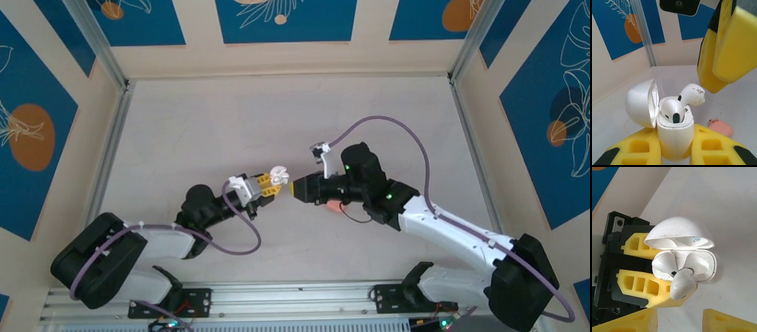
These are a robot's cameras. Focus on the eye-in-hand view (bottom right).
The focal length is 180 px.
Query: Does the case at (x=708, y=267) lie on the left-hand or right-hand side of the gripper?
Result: right
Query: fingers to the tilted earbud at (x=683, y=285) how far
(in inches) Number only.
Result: 0.7
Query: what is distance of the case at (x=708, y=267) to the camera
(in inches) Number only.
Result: 4.1
